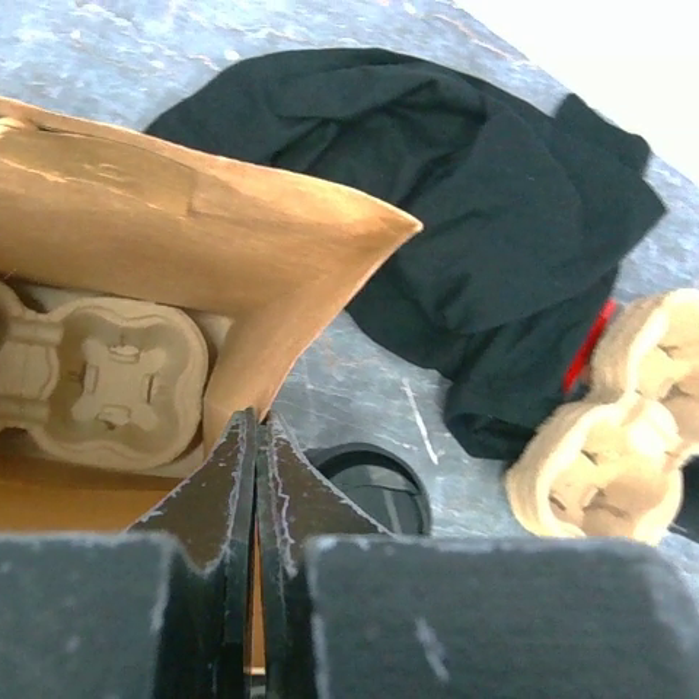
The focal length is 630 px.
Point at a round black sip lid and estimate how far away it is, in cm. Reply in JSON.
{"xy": [363, 469], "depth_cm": 34.5}
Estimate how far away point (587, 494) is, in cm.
47.3
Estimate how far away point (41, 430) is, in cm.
38.2
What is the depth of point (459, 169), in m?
0.411
